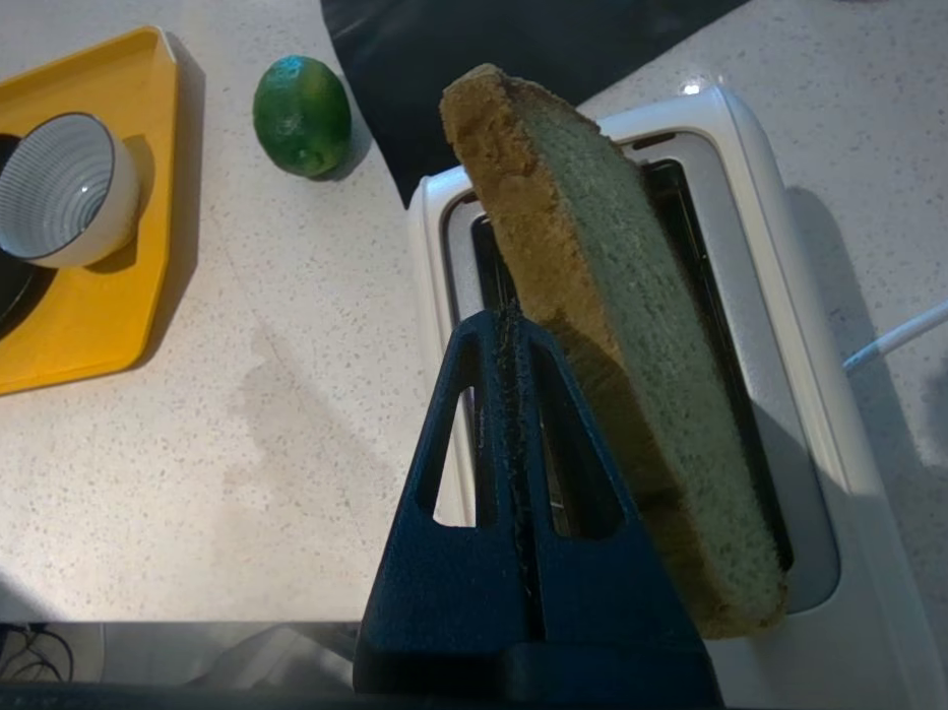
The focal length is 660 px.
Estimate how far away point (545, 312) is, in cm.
13.3
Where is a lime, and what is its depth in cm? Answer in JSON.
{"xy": [300, 100], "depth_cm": 42.4}
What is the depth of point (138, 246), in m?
0.478
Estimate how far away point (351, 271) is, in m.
0.444
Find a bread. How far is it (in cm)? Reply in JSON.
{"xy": [666, 438], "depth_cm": 13.5}
